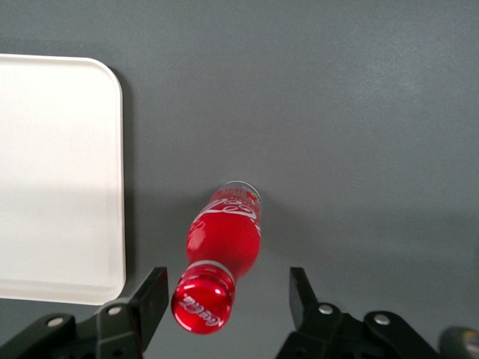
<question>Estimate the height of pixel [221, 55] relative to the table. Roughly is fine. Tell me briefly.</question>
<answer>It's 0 mm up.</answer>
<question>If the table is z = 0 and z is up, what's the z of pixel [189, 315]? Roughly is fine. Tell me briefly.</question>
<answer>It's 188 mm up.</answer>
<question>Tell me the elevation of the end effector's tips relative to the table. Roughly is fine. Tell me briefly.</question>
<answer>The drop is 159 mm.</answer>
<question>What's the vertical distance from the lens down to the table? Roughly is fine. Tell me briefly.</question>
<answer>The camera is at 304 mm.</answer>
